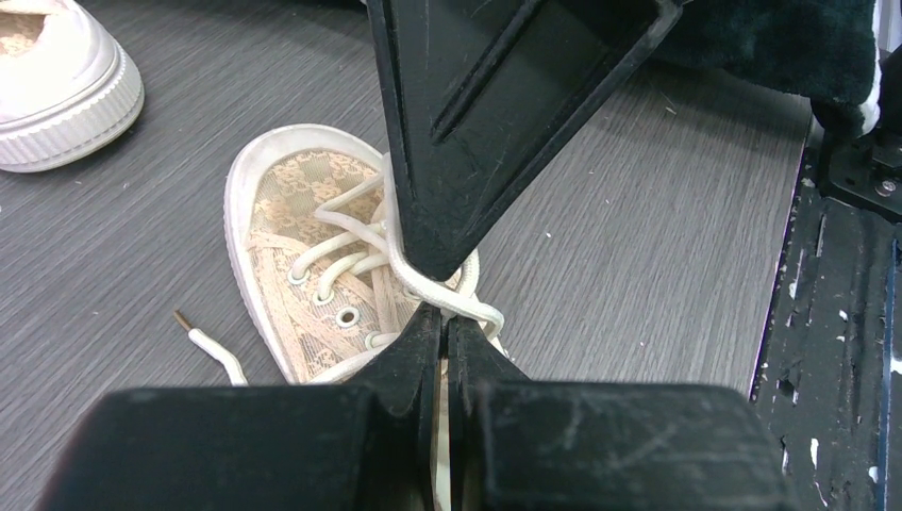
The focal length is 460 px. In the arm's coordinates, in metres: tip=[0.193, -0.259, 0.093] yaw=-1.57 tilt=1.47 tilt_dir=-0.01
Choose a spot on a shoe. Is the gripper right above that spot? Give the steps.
Shoe: at (70, 77)
Where the gripper would land: (443, 313)
Error right in the image ≈ -0.189 m
Error up in the image ≈ 0.135 m
Image right, in the arm's axes = (cos(yaw), sin(yaw)) = (cos(-1.57), sin(-1.57)) = (0.001, -1.000)
Image up, in the arm's axes = (-sin(yaw), cos(yaw)) = (1.000, 0.001)
Move = error right · image right + error up · image up = -0.189 · (0.001, -1.000) + 0.135 · (1.000, 0.001) = (0.135, 0.189) m
Target = tip + move = (0.193, -0.259) + (0.135, 0.189) = (0.328, -0.070) m
Distance to move = √(0.135² + 0.189²) = 0.232 m
Lined up (within 0.02 m)? 0.232 ≥ 0.02, so no
